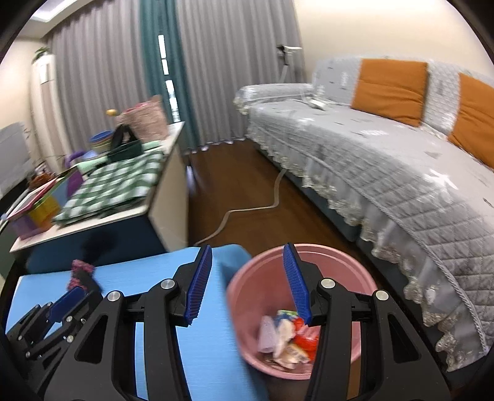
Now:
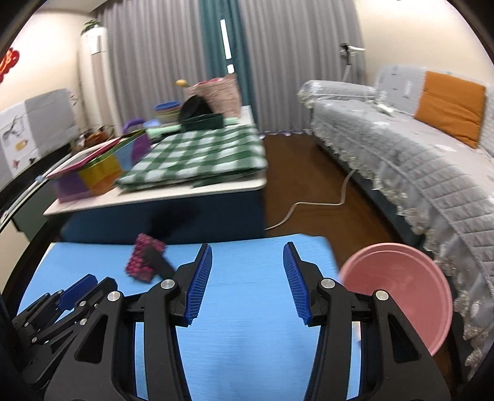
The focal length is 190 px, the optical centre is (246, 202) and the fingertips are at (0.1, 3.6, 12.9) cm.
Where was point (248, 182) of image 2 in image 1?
[134, 210]
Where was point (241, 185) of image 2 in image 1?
[130, 212]
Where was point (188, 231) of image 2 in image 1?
[107, 254]
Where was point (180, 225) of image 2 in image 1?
[100, 249]
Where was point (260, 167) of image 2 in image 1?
[141, 195]
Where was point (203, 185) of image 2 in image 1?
[106, 216]
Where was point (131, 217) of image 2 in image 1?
[67, 247]
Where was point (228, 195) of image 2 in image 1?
[122, 221]
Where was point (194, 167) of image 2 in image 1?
[100, 201]
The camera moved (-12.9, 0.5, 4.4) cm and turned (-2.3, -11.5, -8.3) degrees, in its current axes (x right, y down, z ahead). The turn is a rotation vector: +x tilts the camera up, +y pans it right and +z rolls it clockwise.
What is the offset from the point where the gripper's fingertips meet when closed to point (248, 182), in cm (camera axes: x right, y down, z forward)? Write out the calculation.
In image 1: (134, 210)
Lens distortion: too large to triangulate
Depth ~ 26.5 cm
Right of the camera = (x - centre x) * depth / focal length = (248 - 246) * 26.5 / 190 = 0.3 cm
Down from the camera = (y - centre y) * depth / focal length = (182 - 202) * 26.5 / 190 = -2.8 cm
From the fingertips = (right, down, depth) - fingertips = (0.3, -2.8, 26.5) - (0.1, 3.6, 12.9) = (0.2, -6.4, 13.6) cm
Between the fingers? no
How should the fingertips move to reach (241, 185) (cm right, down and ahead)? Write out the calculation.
In image 1: (130, 212)
Lens distortion: too large to triangulate
Depth ~ 26.2 cm
Right of the camera = (x - centre x) * depth / focal length = (241 - 246) * 26.2 / 190 = -0.7 cm
Down from the camera = (y - centre y) * depth / focal length = (185 - 202) * 26.2 / 190 = -2.3 cm
From the fingertips = (right, down, depth) - fingertips = (-0.7, -2.3, 26.2) - (0.1, 3.6, 12.9) = (-0.8, -5.9, 13.3) cm
Between the fingers? no
